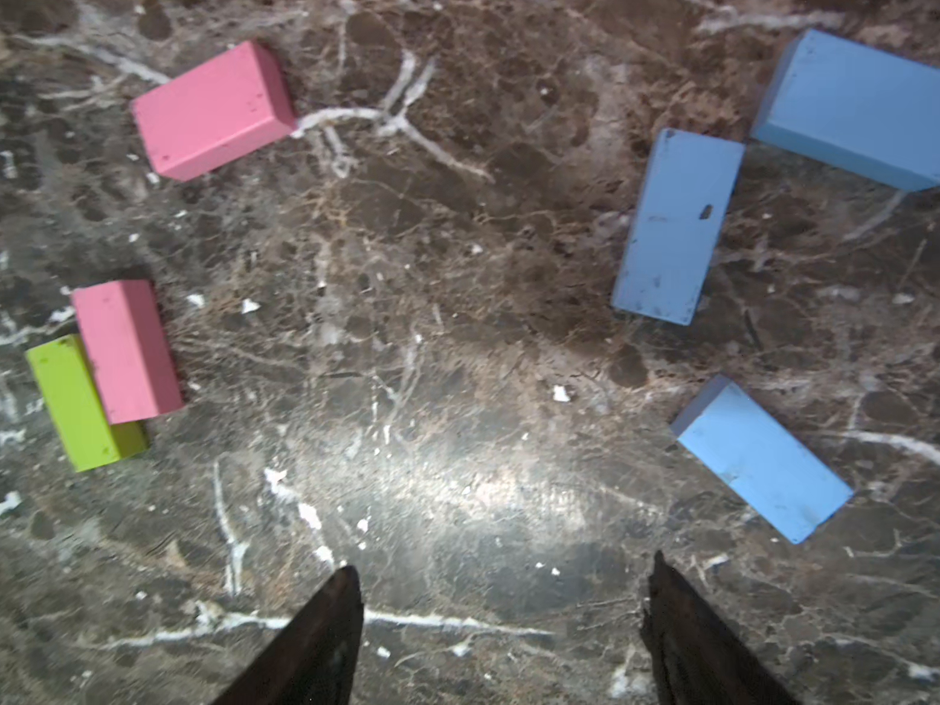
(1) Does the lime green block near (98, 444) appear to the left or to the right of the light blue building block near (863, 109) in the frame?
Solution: left
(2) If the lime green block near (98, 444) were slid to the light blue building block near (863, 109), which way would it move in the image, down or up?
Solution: up
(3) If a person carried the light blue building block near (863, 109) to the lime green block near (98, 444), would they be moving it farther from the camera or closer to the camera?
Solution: farther
